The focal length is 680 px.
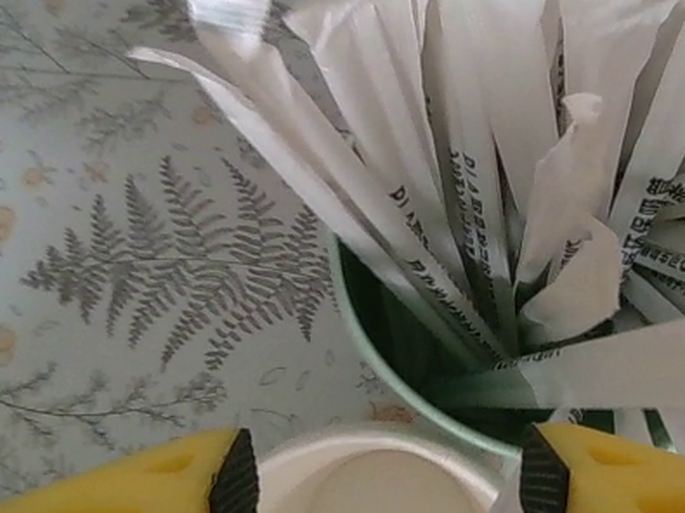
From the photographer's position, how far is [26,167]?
1.126 feet

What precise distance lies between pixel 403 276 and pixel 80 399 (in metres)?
0.212

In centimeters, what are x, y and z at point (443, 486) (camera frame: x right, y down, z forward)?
(3.6, 8.1, 24.5)

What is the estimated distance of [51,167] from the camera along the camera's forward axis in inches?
13.45

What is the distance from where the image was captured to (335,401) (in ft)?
1.001

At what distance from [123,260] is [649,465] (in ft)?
0.946

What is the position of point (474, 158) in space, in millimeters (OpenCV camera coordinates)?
(27, -20, 136)

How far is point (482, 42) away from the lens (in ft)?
0.333

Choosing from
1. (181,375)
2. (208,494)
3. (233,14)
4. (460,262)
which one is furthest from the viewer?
(181,375)

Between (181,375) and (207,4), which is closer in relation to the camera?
(207,4)

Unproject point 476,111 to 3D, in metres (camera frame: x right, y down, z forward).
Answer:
(0.024, -0.026, 0.120)

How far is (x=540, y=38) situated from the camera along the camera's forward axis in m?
0.098

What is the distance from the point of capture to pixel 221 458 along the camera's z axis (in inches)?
3.24

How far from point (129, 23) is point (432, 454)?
29.3cm

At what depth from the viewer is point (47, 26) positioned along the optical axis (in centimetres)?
35.6

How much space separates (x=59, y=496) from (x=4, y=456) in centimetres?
28.1

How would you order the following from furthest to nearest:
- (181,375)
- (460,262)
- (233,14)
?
(181,375)
(460,262)
(233,14)

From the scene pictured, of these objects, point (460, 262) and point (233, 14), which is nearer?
point (233, 14)

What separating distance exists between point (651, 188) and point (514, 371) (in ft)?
0.180

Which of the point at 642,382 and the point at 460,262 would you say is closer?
the point at 642,382

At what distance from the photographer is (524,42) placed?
0.099 meters

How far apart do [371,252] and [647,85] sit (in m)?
0.070

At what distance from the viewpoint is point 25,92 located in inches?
13.81
